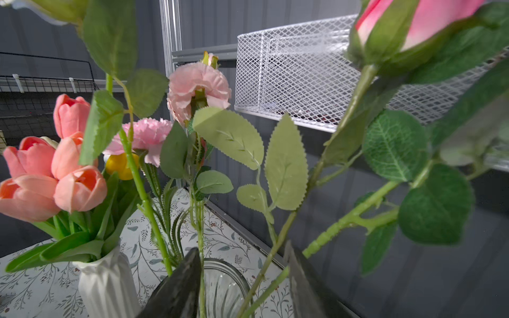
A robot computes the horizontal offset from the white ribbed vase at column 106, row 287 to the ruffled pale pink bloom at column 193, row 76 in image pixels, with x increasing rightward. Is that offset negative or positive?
positive
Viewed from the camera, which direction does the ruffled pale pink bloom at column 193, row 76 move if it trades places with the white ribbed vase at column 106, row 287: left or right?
left
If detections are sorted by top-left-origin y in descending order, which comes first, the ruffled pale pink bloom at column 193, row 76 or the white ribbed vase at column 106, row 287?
the white ribbed vase
